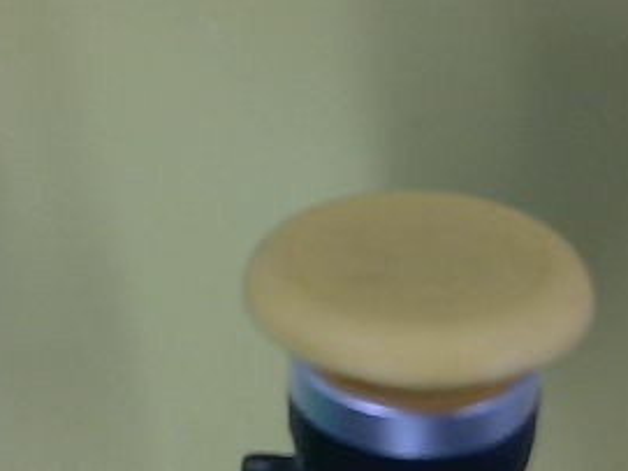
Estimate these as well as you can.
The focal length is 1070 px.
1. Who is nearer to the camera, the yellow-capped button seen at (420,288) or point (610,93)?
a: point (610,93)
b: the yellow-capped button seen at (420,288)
b
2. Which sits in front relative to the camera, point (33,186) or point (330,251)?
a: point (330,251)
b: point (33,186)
a
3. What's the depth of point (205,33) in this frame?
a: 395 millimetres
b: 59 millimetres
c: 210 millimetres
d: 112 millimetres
c
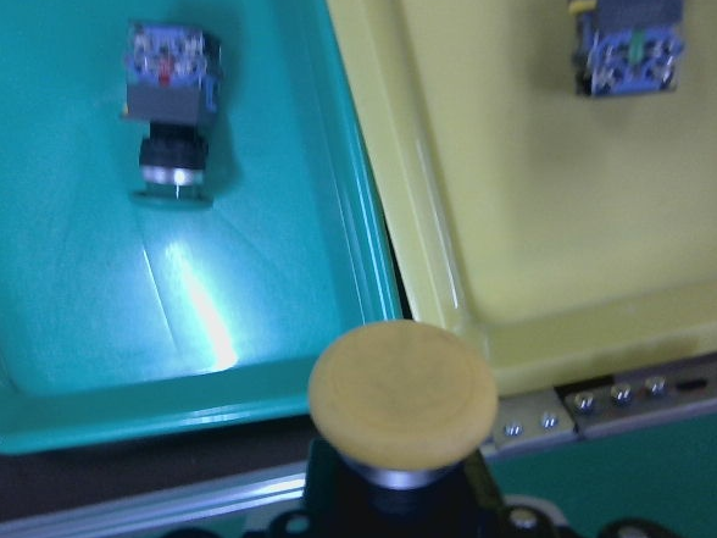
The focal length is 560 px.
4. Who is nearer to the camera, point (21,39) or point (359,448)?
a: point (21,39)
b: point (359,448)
b
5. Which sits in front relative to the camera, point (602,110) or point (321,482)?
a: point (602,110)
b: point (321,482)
b
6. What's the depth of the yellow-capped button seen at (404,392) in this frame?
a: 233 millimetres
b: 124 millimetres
b
